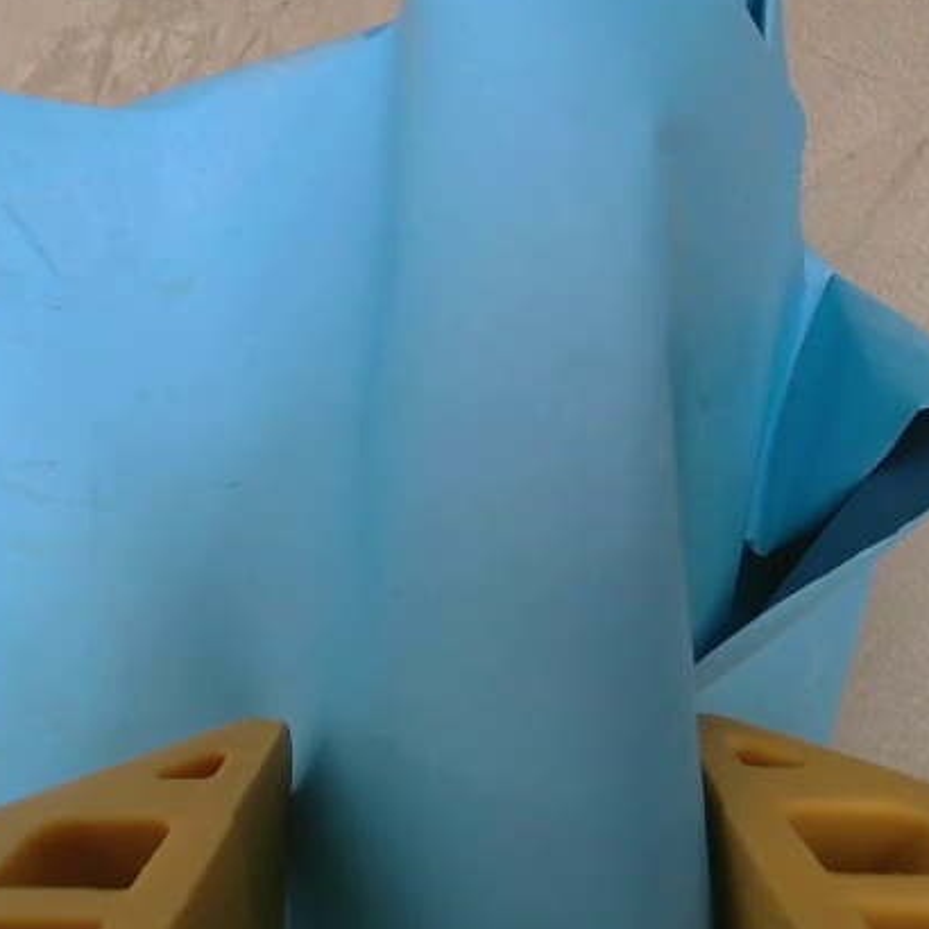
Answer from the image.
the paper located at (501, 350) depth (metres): 0.083
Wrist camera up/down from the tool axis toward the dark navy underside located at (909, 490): up
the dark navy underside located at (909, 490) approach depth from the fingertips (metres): 0.017
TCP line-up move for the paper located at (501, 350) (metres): right by 0.002; up by 0.043
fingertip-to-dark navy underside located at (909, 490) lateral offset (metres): right by 0.049
